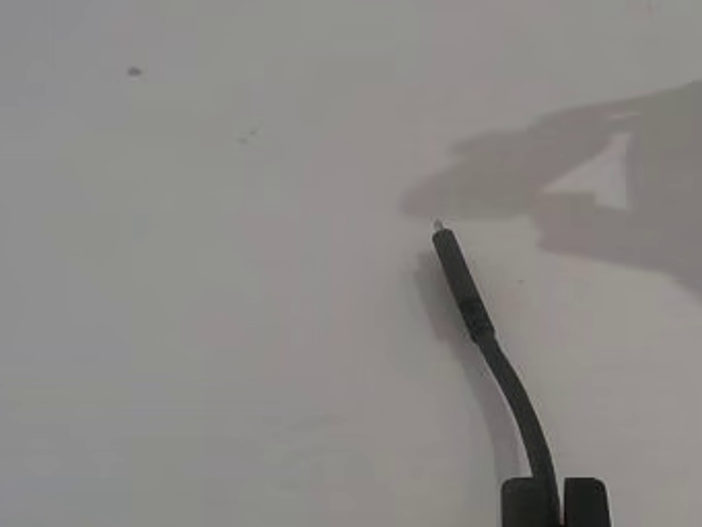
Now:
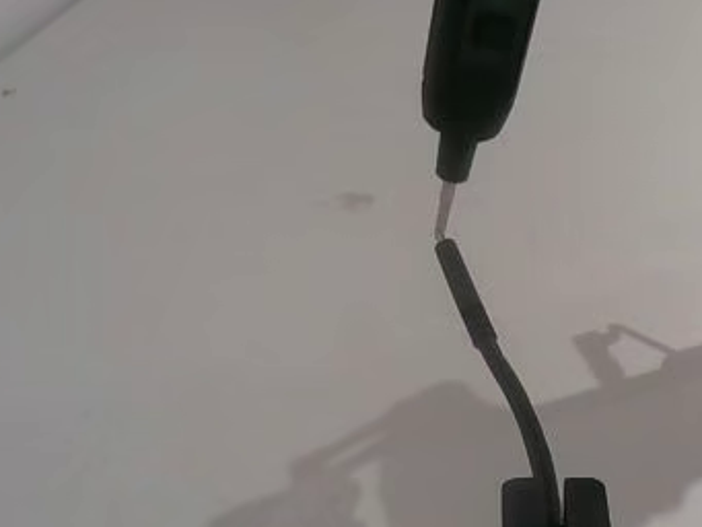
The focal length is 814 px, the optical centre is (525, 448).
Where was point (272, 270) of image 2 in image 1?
[492, 21]
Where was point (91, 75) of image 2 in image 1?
out of view
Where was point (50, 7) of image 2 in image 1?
out of view
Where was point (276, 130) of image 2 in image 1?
out of view
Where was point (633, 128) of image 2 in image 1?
out of view
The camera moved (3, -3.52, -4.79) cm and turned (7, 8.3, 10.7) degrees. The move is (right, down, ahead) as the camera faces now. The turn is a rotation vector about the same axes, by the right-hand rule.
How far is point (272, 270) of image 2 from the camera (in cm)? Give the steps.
Same point in image 1: (492, 21)
Lens distortion: small
Corrected for the turn = (492, 21) rotated by (-7, -8.3, -10.7) degrees = (310, 156)
Disparity in y = 156 - 270 = -114 px
Pixels from centre = 156 - 448 = -292 px
Depth = (focal length · move down - pixels from centre · move ahead) / disparity = (814 · (-3.52) - (-292) · (-4.79)) / (-114) = (-2865.28 - 1398.68) / (-114) = -4263.96 / (-114) = 37.4 cm
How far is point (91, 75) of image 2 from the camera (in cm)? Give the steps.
Same point in image 1: out of view, so can't triangulate
Depth ≈ 51.4 cm
